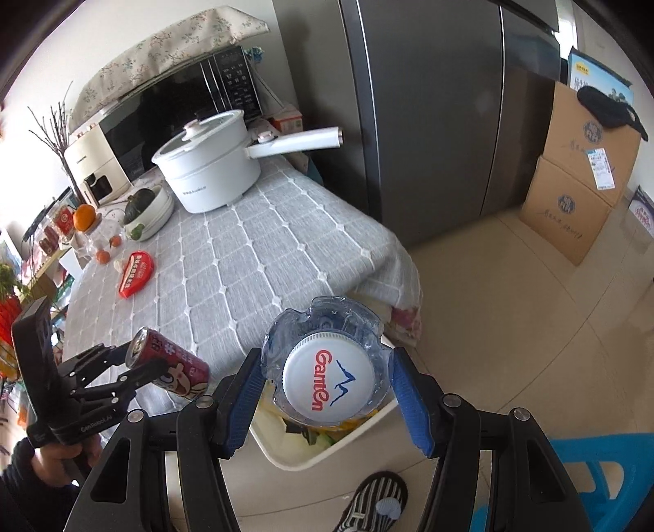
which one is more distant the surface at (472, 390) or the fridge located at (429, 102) the surface at (472, 390)
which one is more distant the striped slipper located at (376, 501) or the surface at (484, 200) the surface at (484, 200)
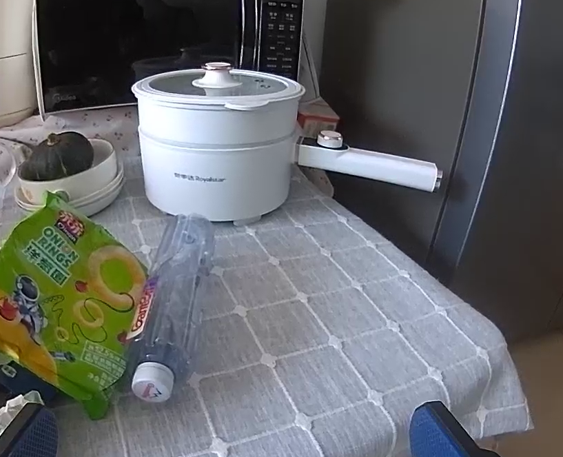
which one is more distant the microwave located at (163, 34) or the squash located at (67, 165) the microwave
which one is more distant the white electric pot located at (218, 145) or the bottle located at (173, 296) the white electric pot
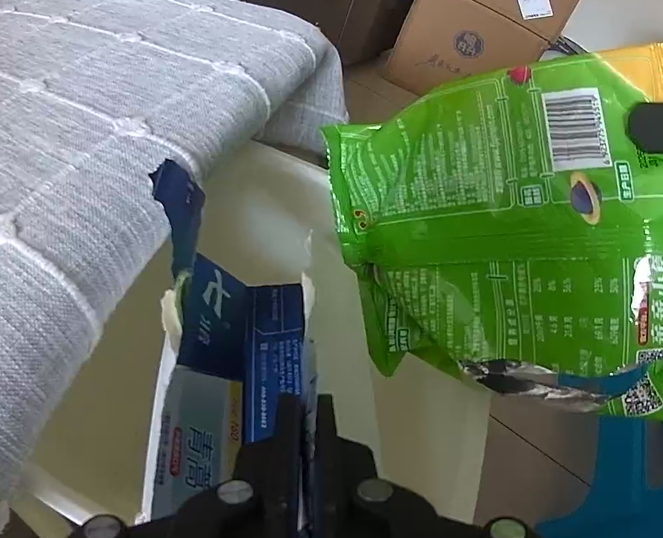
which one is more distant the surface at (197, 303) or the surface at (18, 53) the surface at (18, 53)
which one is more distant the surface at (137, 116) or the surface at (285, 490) the surface at (137, 116)
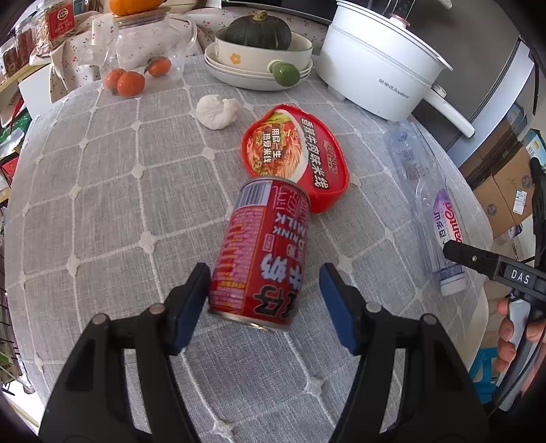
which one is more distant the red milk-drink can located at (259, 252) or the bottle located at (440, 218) the bottle
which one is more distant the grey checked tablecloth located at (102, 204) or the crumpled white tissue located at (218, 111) the crumpled white tissue
